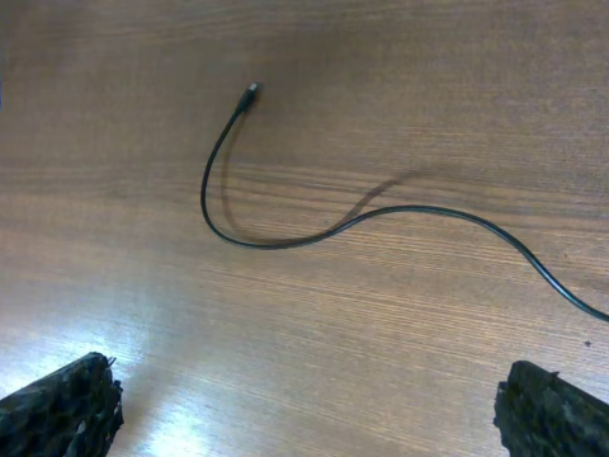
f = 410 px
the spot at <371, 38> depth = 35.6 centimeters
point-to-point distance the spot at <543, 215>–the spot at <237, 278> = 25.9 centimeters
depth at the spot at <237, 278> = 38.5 centimeters
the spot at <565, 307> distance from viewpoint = 28.5 centimeters
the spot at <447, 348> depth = 31.2 centimeters
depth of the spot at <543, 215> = 29.5 centimeters
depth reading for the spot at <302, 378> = 35.3 centimeters
